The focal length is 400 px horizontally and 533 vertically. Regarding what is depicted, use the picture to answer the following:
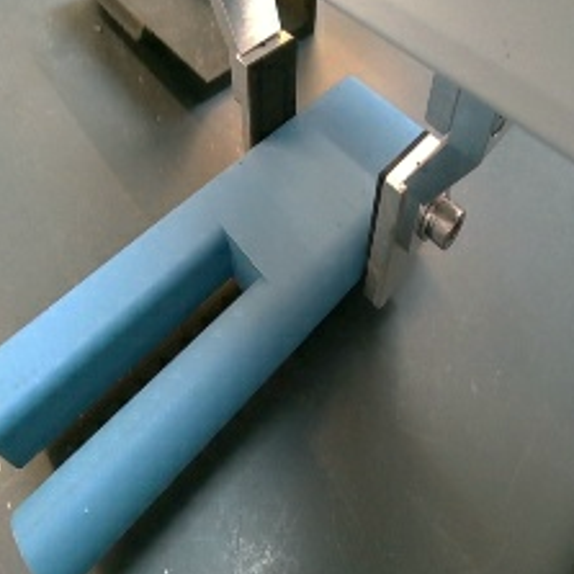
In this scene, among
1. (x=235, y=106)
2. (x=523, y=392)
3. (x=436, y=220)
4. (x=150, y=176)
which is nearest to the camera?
(x=436, y=220)

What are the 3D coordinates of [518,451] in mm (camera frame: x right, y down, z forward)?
(73, 39, 124)

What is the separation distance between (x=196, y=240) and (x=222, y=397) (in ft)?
0.125

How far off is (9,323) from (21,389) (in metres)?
0.059

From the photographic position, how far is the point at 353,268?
4.98 inches

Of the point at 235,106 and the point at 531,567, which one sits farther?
the point at 235,106

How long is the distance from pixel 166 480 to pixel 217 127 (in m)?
0.136

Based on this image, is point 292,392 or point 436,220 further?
point 292,392

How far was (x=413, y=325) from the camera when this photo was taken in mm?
146

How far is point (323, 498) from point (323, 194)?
7.1cm

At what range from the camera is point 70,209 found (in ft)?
0.572

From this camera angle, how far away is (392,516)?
0.116 meters

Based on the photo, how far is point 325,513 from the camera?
4.58 inches

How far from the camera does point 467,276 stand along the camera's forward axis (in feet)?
0.511

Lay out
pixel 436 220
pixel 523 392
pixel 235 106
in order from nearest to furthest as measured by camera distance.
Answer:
pixel 436 220, pixel 523 392, pixel 235 106

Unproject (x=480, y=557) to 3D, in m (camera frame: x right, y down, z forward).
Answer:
(0.054, 0.057, 0.110)

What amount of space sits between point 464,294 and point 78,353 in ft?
0.431

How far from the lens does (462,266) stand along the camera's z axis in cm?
15.8

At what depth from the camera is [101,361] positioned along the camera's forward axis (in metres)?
0.111

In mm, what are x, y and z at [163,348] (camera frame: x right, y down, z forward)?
(-43, 16, 142)

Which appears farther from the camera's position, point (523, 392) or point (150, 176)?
point (150, 176)

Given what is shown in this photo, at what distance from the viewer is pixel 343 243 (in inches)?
4.87
